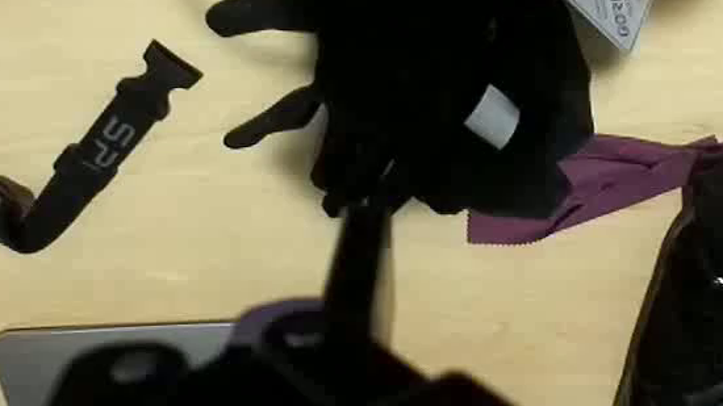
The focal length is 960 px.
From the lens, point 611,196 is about 61.6 centimeters away.
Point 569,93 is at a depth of 50.8 centimeters.
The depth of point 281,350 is 11.5 centimeters.
